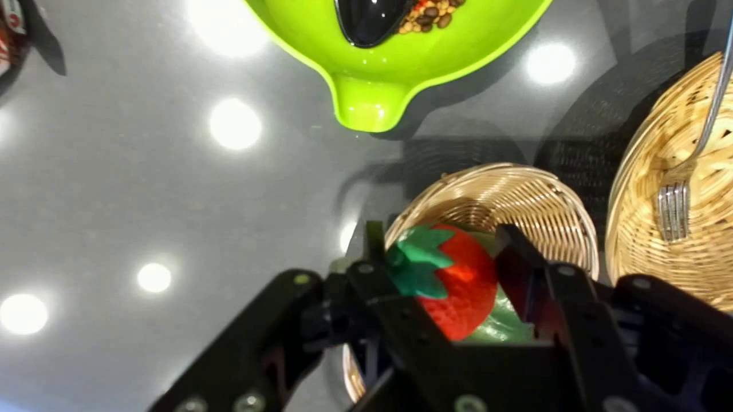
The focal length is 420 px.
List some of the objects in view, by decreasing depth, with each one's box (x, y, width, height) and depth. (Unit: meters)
1. metal fork: [657, 18, 76, 224], 0.333 m
2. wicker basket: [605, 53, 128, 258], 0.330 m
3. wicker basket: [342, 163, 258, 238], 0.313 m
4. green plastic bowl: [245, 0, 306, 132], 0.236 m

